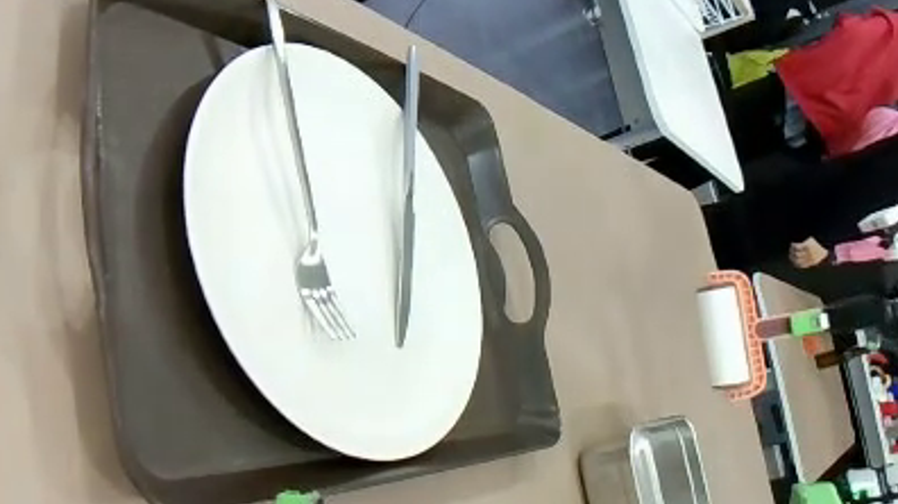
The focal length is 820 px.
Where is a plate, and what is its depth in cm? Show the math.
Position in the image: (334, 257)
Opposite edges: (236, 59), (429, 447)
Size in pixels = √((429 − 236)² + (447 − 59)²) = 433 px
Real size ≈ 25.1 cm
Depth = focal length × real size ÷ size in pixels = 820 × 25.1 ÷ 433 = 47.5 cm
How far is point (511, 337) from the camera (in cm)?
64.0
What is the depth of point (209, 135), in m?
0.398
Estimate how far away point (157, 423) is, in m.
0.345
